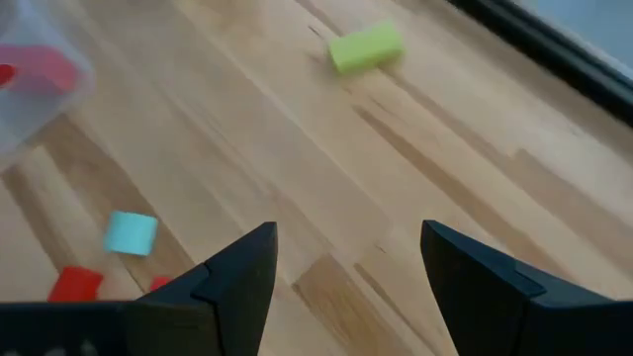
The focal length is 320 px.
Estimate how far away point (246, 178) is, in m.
0.264
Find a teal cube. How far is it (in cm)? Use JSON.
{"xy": [131, 234], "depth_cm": 24.3}
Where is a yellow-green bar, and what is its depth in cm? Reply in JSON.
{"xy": [365, 46], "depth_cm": 27.3}
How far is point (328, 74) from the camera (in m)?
0.287
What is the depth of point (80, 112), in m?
0.295
